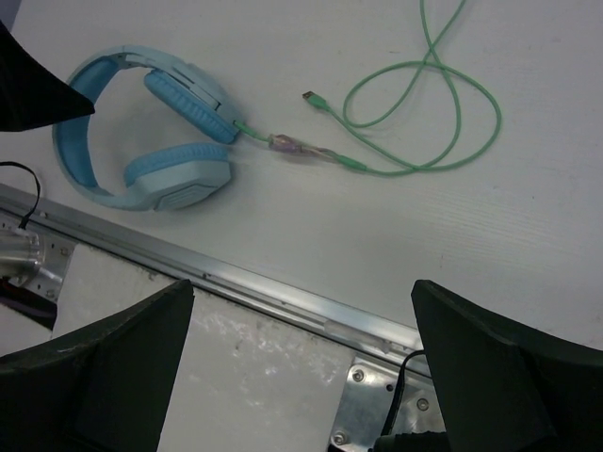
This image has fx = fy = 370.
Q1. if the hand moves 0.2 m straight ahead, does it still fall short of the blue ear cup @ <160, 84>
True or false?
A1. True.

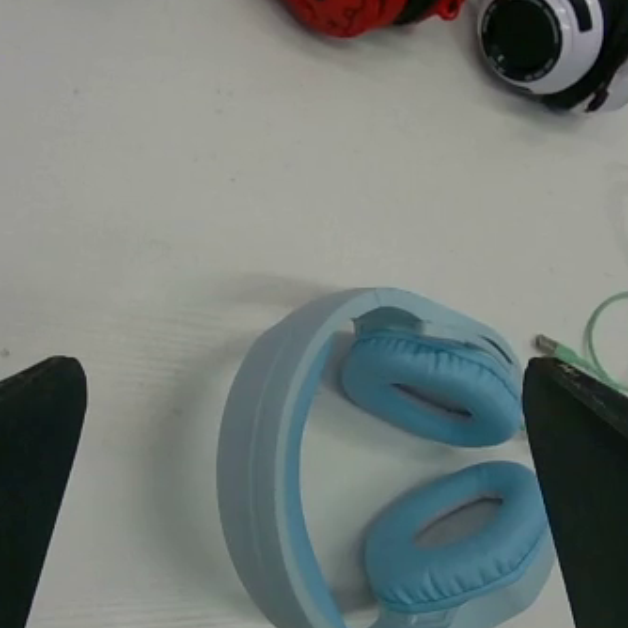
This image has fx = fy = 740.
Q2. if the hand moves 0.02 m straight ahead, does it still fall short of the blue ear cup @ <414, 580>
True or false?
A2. True.

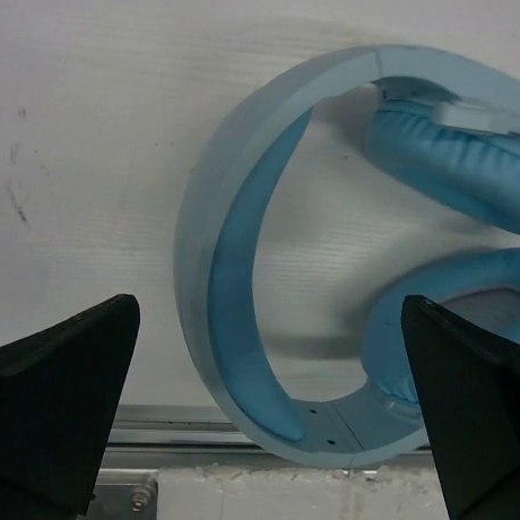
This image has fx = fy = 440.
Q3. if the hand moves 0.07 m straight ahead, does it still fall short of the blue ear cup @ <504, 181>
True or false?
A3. False.

